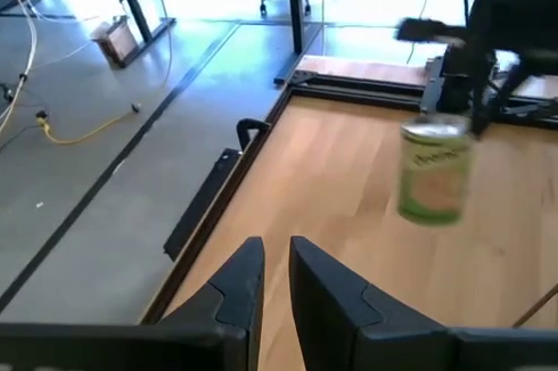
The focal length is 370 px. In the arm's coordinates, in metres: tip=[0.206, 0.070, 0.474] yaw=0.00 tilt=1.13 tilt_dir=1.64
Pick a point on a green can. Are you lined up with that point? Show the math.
Green can: pixel (436, 138)
Going straight down, the gripper lands: below the picture
Error right in the picture ≈ 0.157 m
Error up in the picture ≈ 0.215 m
Picture right, in the arm's axes = (cos(yaw), sin(yaw)) = (cos(0.00), sin(0.00)) = (1.000, 0.000)
Picture up, in the arm's axes = (-sin(yaw), cos(yaw)) = (0.000, 1.000)
Move = error right × picture right + error up × picture up = 0.157 × (1.000, 0.000) + 0.215 × (0.000, 1.000) = (0.157, 0.215) m
New position = tip + move = (0.206, 0.070) + (0.157, 0.215) = (0.363, 0.285) m
Distance to move = √(0.157² + 0.215²) = 0.266 m
Lined up (within 0.02 m)? 0.266 ≥ 0.02, so no
